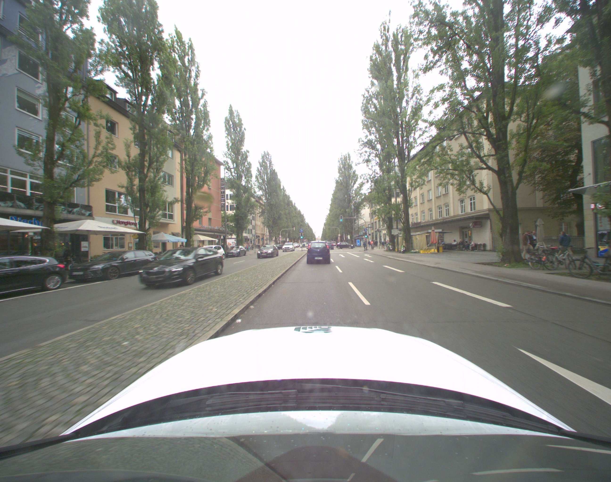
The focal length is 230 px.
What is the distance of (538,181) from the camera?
18.7 meters

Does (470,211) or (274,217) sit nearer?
(470,211)

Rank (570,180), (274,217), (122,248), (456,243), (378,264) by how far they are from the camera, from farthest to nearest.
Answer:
(274,217) → (456,243) → (122,248) → (570,180) → (378,264)

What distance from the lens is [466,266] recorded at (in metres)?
12.5

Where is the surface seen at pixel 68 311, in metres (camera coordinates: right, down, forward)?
(-5.97, 1.75, 5.65)

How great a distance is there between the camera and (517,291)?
6.67 m

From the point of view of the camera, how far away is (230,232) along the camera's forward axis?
48.5 meters

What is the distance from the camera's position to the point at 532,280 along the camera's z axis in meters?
8.10

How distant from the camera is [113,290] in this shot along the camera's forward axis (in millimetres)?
8292

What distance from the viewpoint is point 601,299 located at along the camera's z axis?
5667 mm

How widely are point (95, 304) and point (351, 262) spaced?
46.6ft

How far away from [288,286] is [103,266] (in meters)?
9.98

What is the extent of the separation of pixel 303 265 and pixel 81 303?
1031cm

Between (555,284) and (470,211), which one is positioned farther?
(470,211)

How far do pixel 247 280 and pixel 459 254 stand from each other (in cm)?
2038

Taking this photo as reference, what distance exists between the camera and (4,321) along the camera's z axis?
4.96 meters

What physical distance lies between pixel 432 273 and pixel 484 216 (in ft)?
57.7

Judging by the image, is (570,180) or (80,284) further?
(570,180)

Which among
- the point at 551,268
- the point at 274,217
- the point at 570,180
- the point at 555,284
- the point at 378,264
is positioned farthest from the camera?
the point at 274,217

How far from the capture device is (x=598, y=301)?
5592 mm

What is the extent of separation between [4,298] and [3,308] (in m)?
2.64

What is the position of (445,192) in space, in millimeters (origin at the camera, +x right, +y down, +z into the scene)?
(18589, -6409, 31205)

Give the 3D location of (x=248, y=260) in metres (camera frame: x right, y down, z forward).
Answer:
(-5.73, 1.94, 21.38)
